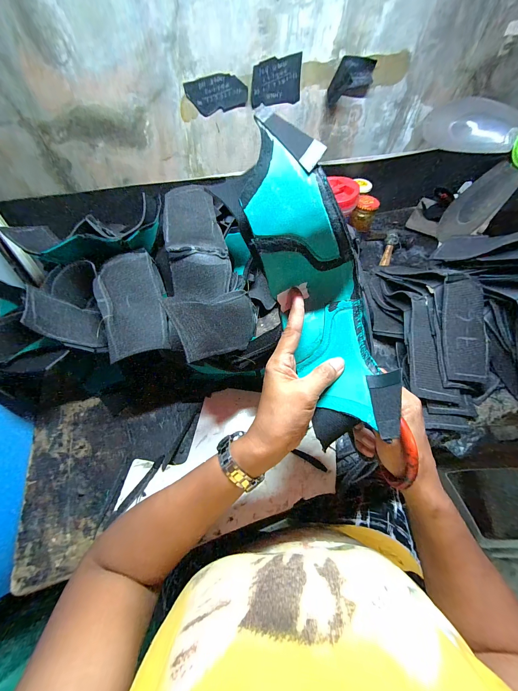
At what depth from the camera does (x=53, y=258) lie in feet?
1.405

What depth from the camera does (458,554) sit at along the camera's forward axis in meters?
0.245

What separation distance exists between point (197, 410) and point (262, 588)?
10.52 inches

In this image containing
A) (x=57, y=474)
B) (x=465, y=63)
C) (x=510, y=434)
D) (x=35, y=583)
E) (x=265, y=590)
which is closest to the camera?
(x=265, y=590)

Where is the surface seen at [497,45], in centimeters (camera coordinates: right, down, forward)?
(52.1, -65.4, 55.0)

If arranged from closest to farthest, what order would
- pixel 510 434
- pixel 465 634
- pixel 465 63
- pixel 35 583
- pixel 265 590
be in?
1. pixel 265 590
2. pixel 465 634
3. pixel 35 583
4. pixel 465 63
5. pixel 510 434

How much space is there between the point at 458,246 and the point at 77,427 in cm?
79.1

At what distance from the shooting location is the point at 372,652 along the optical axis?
0.171 m

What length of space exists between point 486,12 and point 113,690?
3.638 ft

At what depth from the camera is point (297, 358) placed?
0.265 metres

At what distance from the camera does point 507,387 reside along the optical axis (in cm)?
46.1

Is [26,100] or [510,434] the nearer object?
[26,100]

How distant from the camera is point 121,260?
412 millimetres

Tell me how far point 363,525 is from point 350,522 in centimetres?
2.4

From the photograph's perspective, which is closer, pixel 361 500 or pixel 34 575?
pixel 34 575

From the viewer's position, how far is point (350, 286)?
10.48 inches

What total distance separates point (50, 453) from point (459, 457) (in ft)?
3.999

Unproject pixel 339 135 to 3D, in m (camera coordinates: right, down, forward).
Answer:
(0.194, -0.504, 0.606)

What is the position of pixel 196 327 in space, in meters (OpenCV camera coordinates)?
(-0.075, -0.021, 0.298)

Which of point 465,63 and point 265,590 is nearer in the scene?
point 265,590

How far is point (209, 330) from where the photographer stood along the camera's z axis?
1.024ft

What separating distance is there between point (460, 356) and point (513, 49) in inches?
28.72

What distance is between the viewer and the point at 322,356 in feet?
0.884
